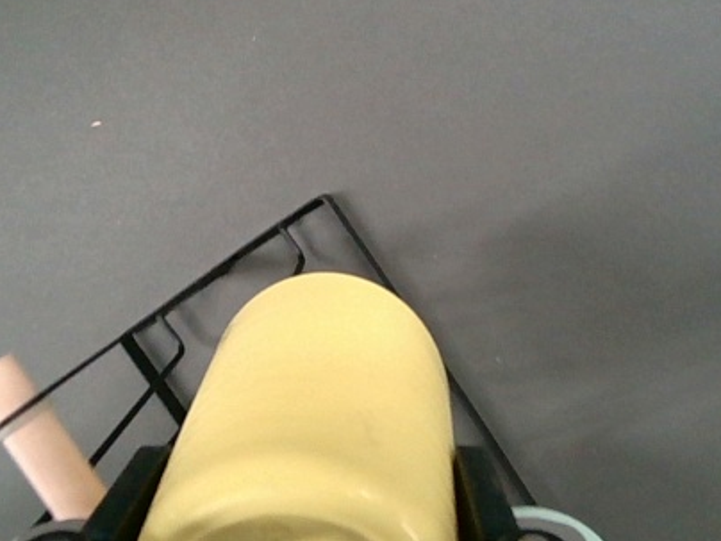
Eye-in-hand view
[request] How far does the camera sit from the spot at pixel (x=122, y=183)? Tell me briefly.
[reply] About 345 millimeters from the camera.
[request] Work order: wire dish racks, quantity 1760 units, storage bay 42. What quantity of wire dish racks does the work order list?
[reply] 1760 units
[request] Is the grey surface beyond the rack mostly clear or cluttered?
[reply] Mostly clear
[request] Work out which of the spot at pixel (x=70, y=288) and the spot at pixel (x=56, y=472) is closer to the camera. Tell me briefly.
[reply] It looks like the spot at pixel (x=56, y=472) is nearer.
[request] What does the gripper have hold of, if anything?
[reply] A yellow cup-like object
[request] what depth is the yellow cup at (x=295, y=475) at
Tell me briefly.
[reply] About 115 millimeters from the camera.
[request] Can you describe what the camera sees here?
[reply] A smooth, rounded yellow object, probably a cup, fills the lower middle of the view. Behind it is a black wire rack on a plain dark grey surface, with a pale wooden-looking cylinder at the left. The pale green curved rim of something else just shows at the bottom edge.
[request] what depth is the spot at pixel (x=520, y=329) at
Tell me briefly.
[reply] 336 millimeters from the camera.
